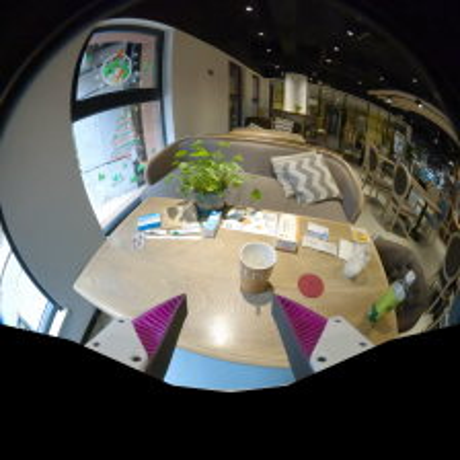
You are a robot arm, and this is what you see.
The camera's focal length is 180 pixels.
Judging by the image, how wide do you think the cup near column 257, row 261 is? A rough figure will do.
about 7 cm
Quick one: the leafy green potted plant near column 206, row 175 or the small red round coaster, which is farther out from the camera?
the leafy green potted plant
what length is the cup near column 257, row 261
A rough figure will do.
about 13 cm
